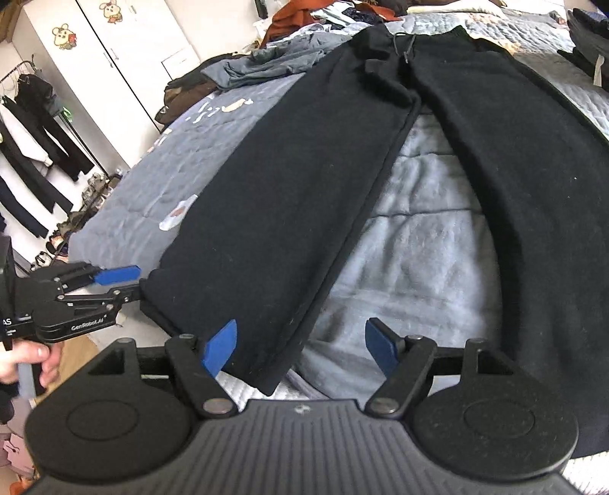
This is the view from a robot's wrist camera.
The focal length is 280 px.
From the viewpoint of this photo, the point at <104, 167> is 68.0 in away.
The point at <206, 61> and the point at <485, 92> sit about 53.1 in from each other.
The additional distance from the camera to the point at <485, 92>, beyond the point at <477, 349>, is 9.9 in.
